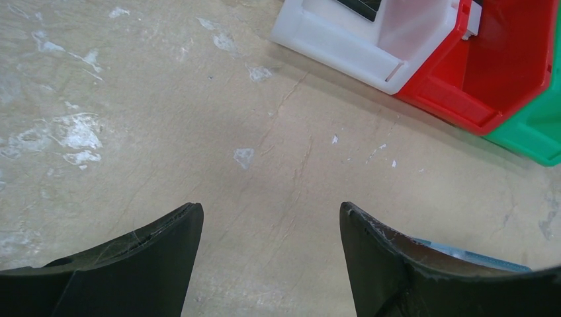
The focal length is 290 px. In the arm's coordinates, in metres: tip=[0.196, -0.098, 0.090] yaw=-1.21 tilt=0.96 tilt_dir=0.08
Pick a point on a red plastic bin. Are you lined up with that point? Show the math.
Red plastic bin: pixel (483, 74)
Where the gripper would land if lowered straight down: (235, 200)
Error right in the image ≈ 0.253 m
Error up in the image ≈ 0.129 m
Image right, in the arm's axes = (cos(yaw), sin(yaw)) = (cos(-1.21), sin(-1.21)) = (0.353, -0.936)
Image up, in the arm's axes = (-sin(yaw), cos(yaw)) = (0.936, 0.353)
Move = error right × image right + error up × image up = 0.253 × (0.353, -0.936) + 0.129 × (0.936, 0.353) = (0.210, -0.191) m
Goal = tip + move = (0.196, -0.098) + (0.210, -0.191) = (0.406, -0.289) m
Distance to move = √(0.210² + (-0.191)²) = 0.284 m
Lined up (within 0.02 m)? 0.284 ≥ 0.02, so no
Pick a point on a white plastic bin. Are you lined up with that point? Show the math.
White plastic bin: pixel (378, 49)
Where the gripper would land if lowered straight down: (235, 200)
Error right in the image ≈ 0.098 m
Error up in the image ≈ 0.117 m
Image right, in the arm's axes = (cos(yaw), sin(yaw)) = (cos(-1.21), sin(-1.21)) = (0.353, -0.936)
Image up, in the arm's axes = (-sin(yaw), cos(yaw)) = (0.936, 0.353)
Move = error right × image right + error up × image up = 0.098 × (0.353, -0.936) + 0.117 × (0.936, 0.353) = (0.144, -0.050) m
Goal = tip + move = (0.196, -0.098) + (0.144, -0.050) = (0.340, -0.148) m
Distance to move = √(0.144² + (-0.050)²) = 0.152 m
Lined up (within 0.02 m)? 0.152 ≥ 0.02, so no
